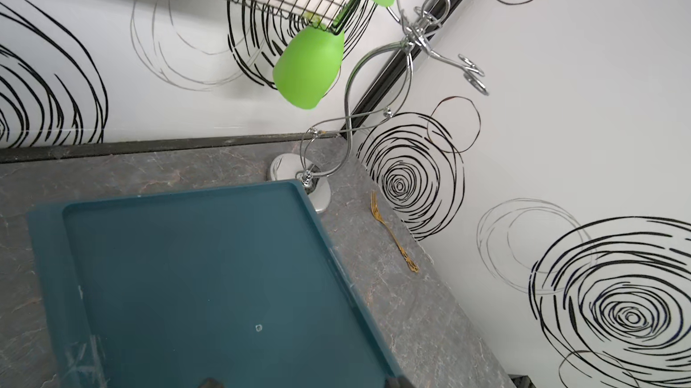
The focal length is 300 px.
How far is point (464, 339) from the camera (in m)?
0.652
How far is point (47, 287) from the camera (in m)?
0.137
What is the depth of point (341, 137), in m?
0.828
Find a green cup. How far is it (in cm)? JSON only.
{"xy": [308, 66], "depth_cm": 40.4}
